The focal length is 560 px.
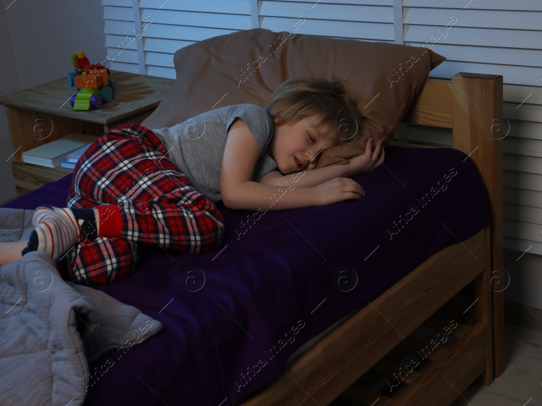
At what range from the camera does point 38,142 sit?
2.04 meters

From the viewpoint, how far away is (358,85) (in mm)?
1404

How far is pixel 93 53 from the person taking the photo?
100 inches

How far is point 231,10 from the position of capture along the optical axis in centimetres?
198

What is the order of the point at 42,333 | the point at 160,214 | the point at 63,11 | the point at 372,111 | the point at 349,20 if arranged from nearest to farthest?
the point at 42,333, the point at 160,214, the point at 372,111, the point at 349,20, the point at 63,11

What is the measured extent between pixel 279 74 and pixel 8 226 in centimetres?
78

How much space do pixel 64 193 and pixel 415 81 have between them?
0.93m

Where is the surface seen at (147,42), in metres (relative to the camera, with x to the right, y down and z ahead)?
(-0.50, -0.66, 2.27)

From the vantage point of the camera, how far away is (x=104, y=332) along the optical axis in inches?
31.2

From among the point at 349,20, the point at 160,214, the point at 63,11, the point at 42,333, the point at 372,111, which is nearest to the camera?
the point at 42,333

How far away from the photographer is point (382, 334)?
1.15 metres

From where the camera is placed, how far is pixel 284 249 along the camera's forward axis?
1.03 meters

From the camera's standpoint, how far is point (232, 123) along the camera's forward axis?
4.26 feet

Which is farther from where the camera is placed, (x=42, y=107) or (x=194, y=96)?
(x=42, y=107)

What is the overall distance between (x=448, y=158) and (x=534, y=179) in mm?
374

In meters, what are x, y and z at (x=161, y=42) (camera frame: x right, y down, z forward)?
(-0.44, -0.64, 2.23)

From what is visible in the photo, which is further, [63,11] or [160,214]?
[63,11]

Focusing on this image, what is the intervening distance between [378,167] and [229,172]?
0.38 m

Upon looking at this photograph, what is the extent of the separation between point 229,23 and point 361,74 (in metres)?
0.79

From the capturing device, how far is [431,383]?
4.22ft

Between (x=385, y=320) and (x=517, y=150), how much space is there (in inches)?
29.2

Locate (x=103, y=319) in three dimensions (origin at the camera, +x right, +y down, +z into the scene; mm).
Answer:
(-245, 170, 814)

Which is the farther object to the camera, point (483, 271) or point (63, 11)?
point (63, 11)
